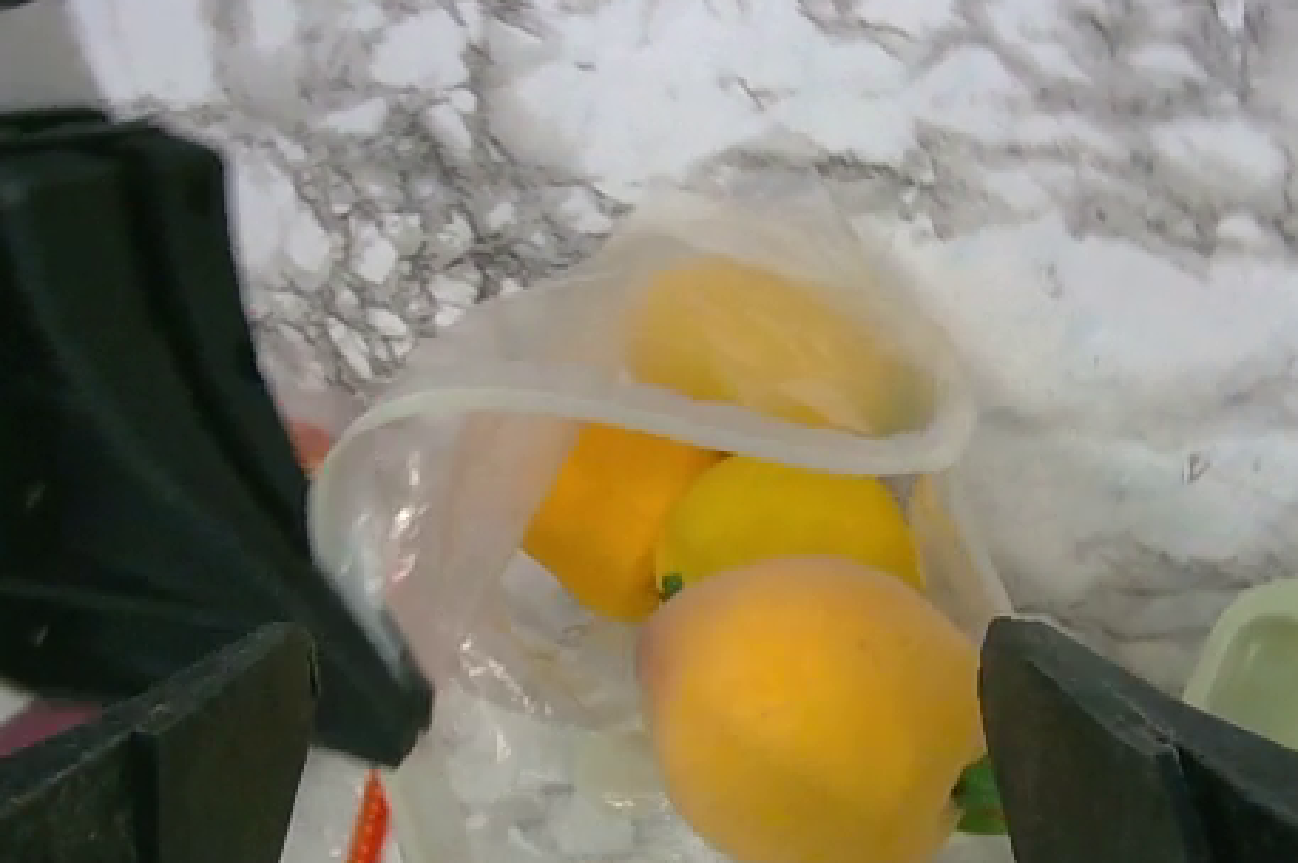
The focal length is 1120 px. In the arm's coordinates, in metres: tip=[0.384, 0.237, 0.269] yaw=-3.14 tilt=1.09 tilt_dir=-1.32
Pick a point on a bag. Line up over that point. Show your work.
Bag: at (543, 850)
Going straight down, the gripper lands at: (862, 652)
Gap right in the image ≈ -0.173 m
Gap up in the image ≈ -0.071 m
Image right, in the arm's axes = (cos(yaw), sin(yaw)) = (cos(-3.14), sin(-3.14)) = (-1.000, -0.002)
Image up, in the arm's axes = (-sin(yaw), cos(yaw)) = (0.002, -1.000)
Move = gap right · image right + gap up · image up = -0.173 · (-1.000, -0.002) + (-0.071) · (0.002, -1.000) = (0.173, 0.071) m
Target = tip + move = (0.384, 0.237) + (0.173, 0.071) = (0.557, 0.308) m
Distance to move = √(0.173² + 0.071²) = 0.187 m
Lined up before the move (within 0.02 m)? 0.187 ≥ 0.02, so no
